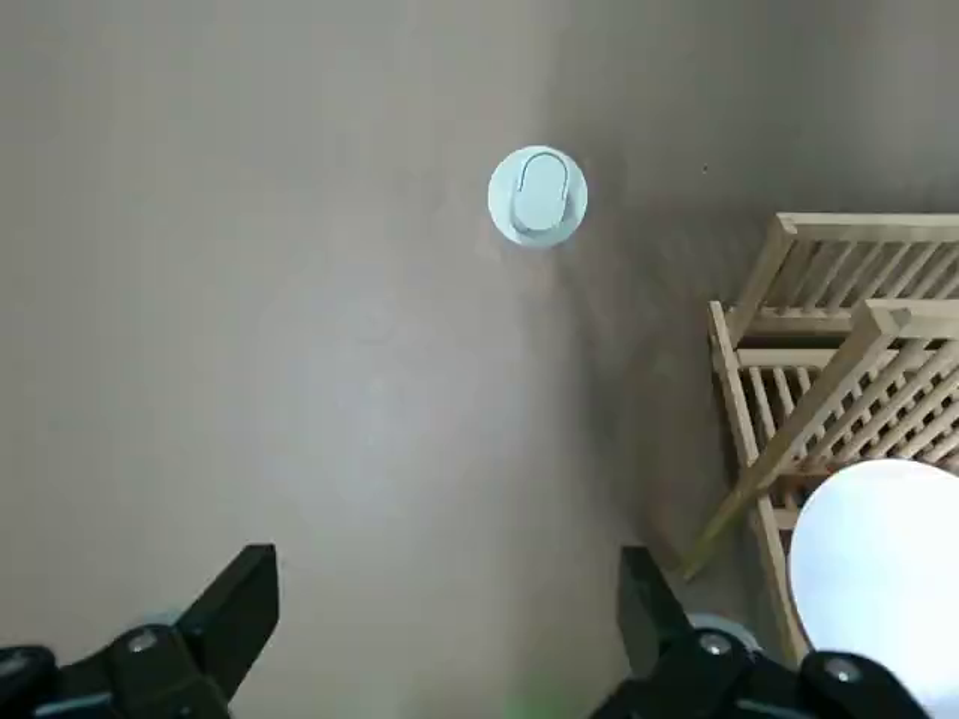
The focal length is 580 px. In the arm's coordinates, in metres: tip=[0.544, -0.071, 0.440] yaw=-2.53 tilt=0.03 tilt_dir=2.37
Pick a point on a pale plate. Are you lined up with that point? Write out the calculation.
Pale plate: at (884, 554)
Spot straight below the gripper: (479, 351)
Offset right in the image ~ 0.307 m
Offset up in the image ~ -0.132 m
Image right, in the arm's axes = (cos(yaw), sin(yaw)) = (cos(-2.53), sin(-2.53)) = (-0.819, -0.574)
Image up, in the arm's axes = (-sin(yaw), cos(yaw)) = (0.574, -0.819)
Move = offset right * image right + offset up * image up = 0.307 * (-0.819, -0.574) + (-0.132) * (0.574, -0.819) = (-0.327, -0.068) m
Target = tip + move = (0.544, -0.071) + (-0.327, -0.068) = (0.217, -0.139) m
Length of the move = sqrt((-0.327)**2 + (-0.068)**2) = 0.334 m
Lined up (within 0.02 m)? 0.334 >= 0.02, so no
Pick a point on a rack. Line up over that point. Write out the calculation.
Rack: at (839, 390)
Spot straight below the gripper: (479, 351)
Offset right in the image ~ 0.220 m
Offset up in the image ~ 0.007 m, ignoring height (the point only appears below the landing spot because of the viewpoint)
Image right, in the arm's axes = (cos(yaw), sin(yaw)) = (cos(-2.53), sin(-2.53)) = (-0.819, -0.574)
Image up, in the arm's axes = (-sin(yaw), cos(yaw)) = (0.574, -0.819)
Move = offset right * image right + offset up * image up = 0.220 * (-0.819, -0.574) + 0.007 * (0.574, -0.819) = (-0.176, -0.132) m
Target = tip + move = (0.544, -0.071) + (-0.176, -0.132) = (0.368, -0.203) m
Length of the move = sqrt((-0.176)**2 + (-0.132)**2) = 0.220 m
Lined up before moving (within 0.02 m)? 0.220 >= 0.02, so no
